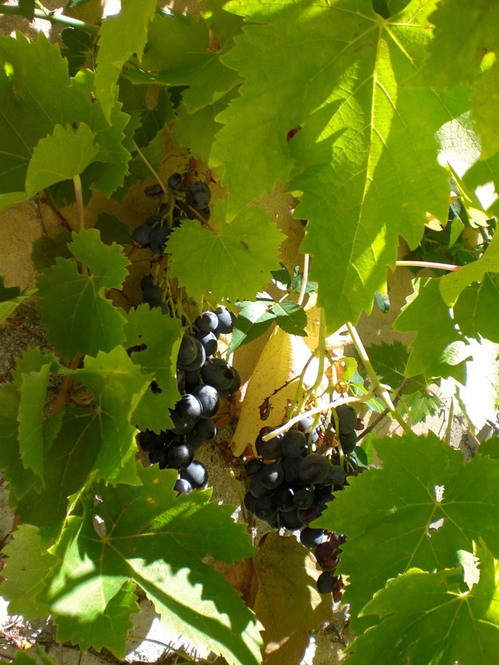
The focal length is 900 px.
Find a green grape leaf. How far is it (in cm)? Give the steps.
Position in the image: (63, 472)
Edge pixels: (39, 535), (91, 410)
Apparent span = sqrt((91 - 39)^2 + (535 - 410)^2) = 135 px
Real span: about 5.5 cm
Depth = focal length * real span / apparent span = 900 * 5.5 / 135 = 36.7 cm
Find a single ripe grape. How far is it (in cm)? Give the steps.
Position in the image: (221, 376)
Edge pixels: (206, 365), (238, 388)
Apparent span = sqrt((238 - 206)^2 + (388 - 365)^2) = 39 px
Real span: about 1.9 cm
Depth = focal length * real span / apparent span = 900 * 1.9 / 39 = 43.8 cm
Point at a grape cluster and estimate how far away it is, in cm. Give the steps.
Position in the image: (302, 486)
Edge pixels: (300, 421), (320, 592)
Apparent span = sqrt((320 - 300)^2 + (592 - 421)^2) = 172 px
Real span: about 8.4 cm
Depth = focal length * real span / apparent span = 900 * 8.4 / 172 = 44.0 cm
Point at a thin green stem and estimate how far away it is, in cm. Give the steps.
Position in the image: (374, 379)
Edge pixels: (347, 323), (406, 434)
Apparent span = sqrt((406 - 347)^2 + (434 - 323)^2) = 126 px
Real span: about 6.1 cm
Depth = focal length * real span / apparent span = 900 * 6.1 / 126 = 43.6 cm
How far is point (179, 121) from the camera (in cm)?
42.4
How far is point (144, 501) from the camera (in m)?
0.369
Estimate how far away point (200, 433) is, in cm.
41.9
